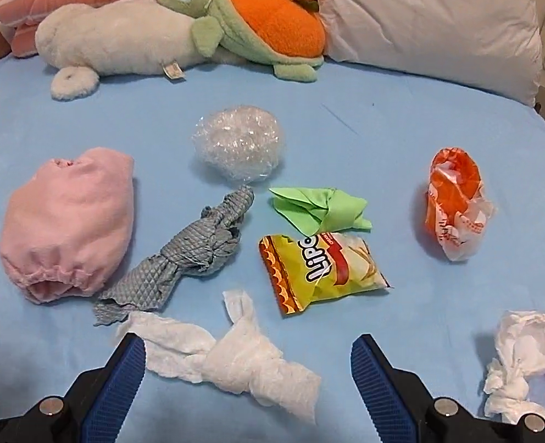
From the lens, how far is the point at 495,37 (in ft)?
1.375

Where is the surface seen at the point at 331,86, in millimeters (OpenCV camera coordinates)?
(82, -185, 430)

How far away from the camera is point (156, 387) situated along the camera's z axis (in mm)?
182

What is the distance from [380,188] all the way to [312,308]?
0.145 meters

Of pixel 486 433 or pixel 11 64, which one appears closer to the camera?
pixel 486 433

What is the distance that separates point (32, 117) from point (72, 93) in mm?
65

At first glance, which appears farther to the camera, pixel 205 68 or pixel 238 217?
pixel 205 68

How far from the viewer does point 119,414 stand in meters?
0.081

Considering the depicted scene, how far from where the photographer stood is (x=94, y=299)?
21.4cm

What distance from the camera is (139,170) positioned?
29.8 centimetres

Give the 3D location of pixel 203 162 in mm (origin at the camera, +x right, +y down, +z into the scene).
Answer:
(-65, -56, 310)

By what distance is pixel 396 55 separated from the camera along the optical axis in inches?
17.88

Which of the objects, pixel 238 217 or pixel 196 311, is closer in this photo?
pixel 196 311

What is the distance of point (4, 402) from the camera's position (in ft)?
0.498

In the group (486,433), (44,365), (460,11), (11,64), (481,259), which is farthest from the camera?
(11,64)

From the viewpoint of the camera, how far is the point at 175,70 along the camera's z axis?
1.329 feet

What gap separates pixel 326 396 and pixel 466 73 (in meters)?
0.557

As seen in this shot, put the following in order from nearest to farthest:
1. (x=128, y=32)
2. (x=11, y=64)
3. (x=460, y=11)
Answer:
(x=128, y=32) → (x=460, y=11) → (x=11, y=64)

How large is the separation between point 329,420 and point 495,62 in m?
0.606

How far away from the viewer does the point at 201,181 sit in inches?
11.61

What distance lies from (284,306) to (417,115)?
33.5 cm

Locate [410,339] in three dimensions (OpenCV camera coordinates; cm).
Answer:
(10.1, 8.3, 22.0)

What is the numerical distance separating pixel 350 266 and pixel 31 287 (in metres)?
0.222
